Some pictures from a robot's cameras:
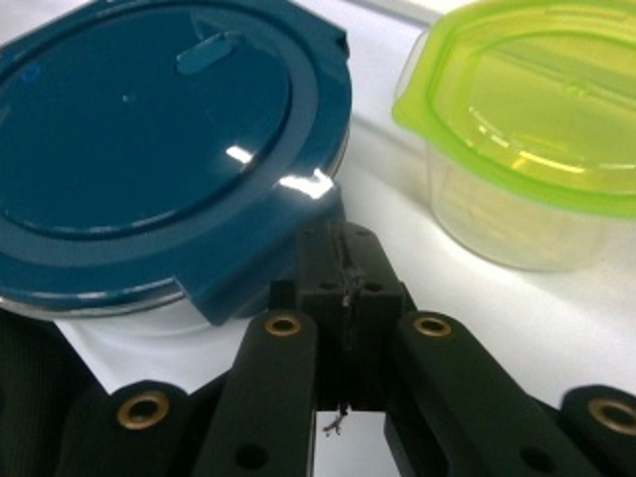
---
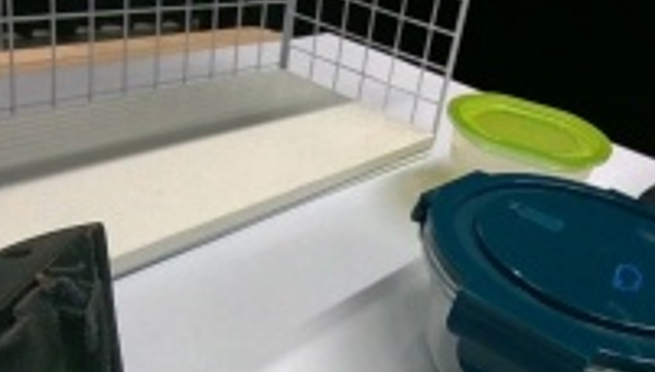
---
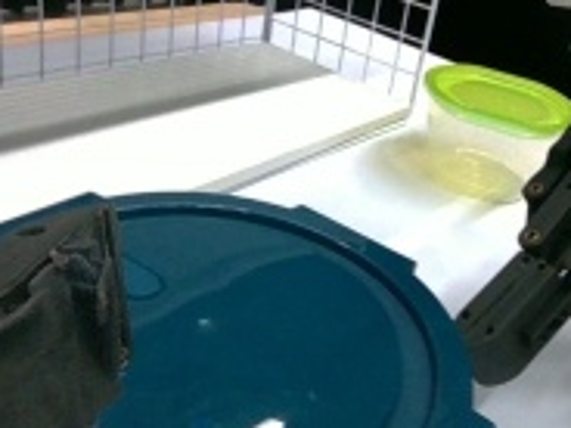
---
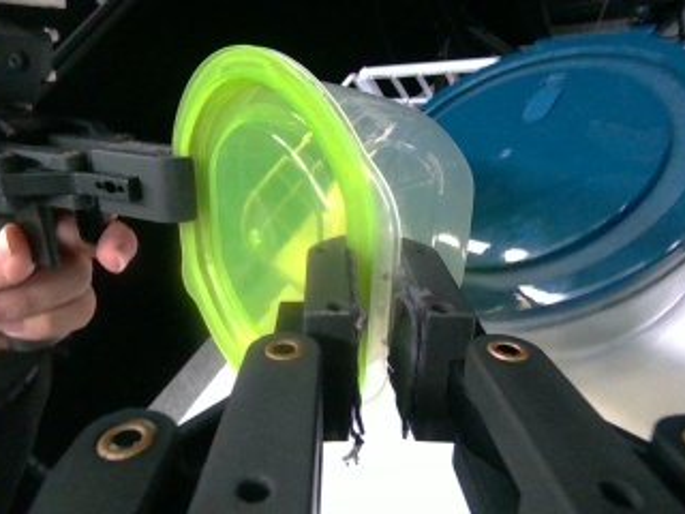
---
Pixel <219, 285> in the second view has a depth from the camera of thirty-three centimetres.
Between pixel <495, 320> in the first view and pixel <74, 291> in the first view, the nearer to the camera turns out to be pixel <74, 291> in the first view.
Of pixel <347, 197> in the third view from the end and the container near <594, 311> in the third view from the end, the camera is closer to the container near <594, 311> in the third view from the end.
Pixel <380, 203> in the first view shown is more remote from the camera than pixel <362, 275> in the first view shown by eleven centimetres.
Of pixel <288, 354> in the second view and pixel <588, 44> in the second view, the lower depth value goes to pixel <288, 354> in the second view.
